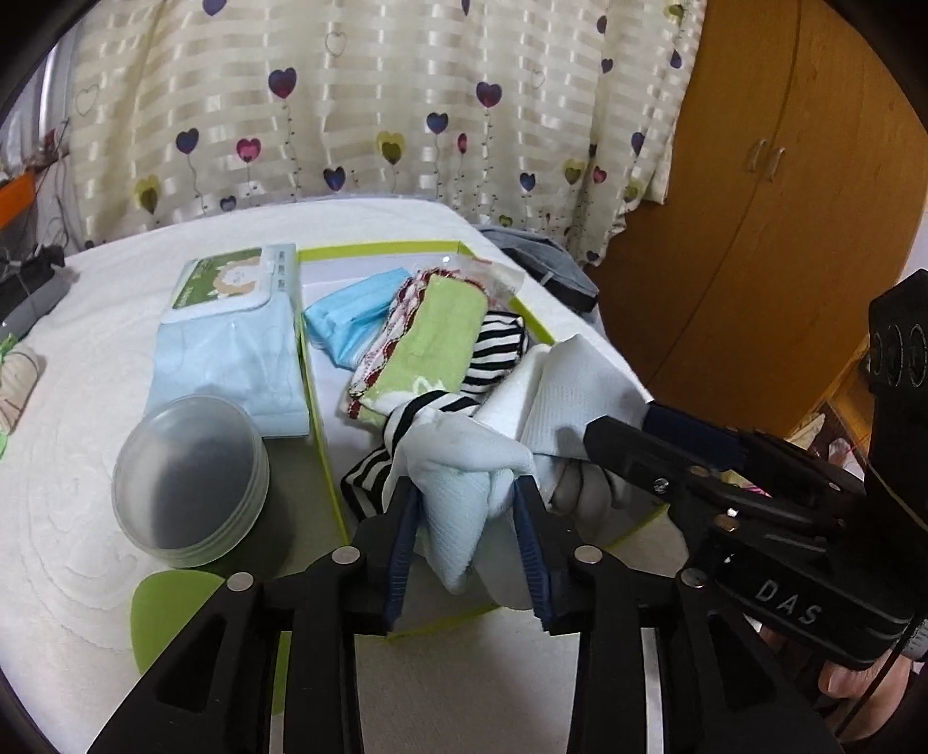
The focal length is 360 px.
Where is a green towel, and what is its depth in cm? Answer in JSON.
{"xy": [433, 354], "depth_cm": 18.3}
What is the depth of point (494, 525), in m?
0.117
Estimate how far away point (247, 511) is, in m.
0.097
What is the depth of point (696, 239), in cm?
69.7
